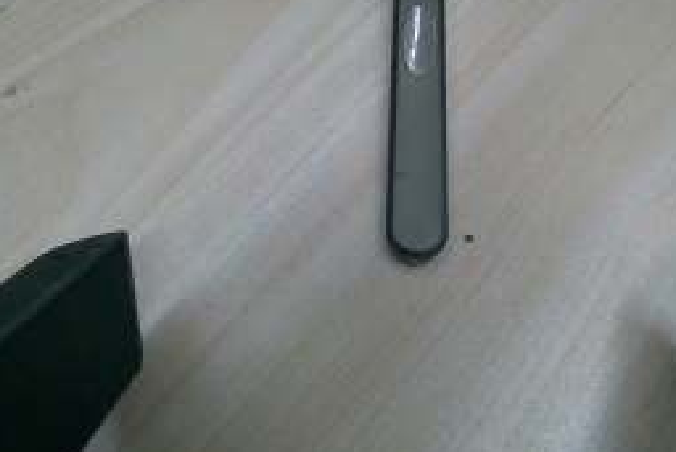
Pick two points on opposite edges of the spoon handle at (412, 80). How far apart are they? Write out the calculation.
Actual size: about 1.1 cm
Edge pixels: (393, 80), (445, 80)
Apparent size = 445 - 393 = 52 px
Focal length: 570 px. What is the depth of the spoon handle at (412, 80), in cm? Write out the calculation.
Depth = focal length * actual size / apparent size = 570 * 1.1 / 52 = 12.1 cm
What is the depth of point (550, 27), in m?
0.131
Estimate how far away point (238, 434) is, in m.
0.094
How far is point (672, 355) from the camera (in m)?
0.100
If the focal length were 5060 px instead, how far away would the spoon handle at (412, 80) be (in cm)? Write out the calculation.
Depth = focal length * actual size / apparent size = 5060 * 1.1 / 52 = 107.0 cm
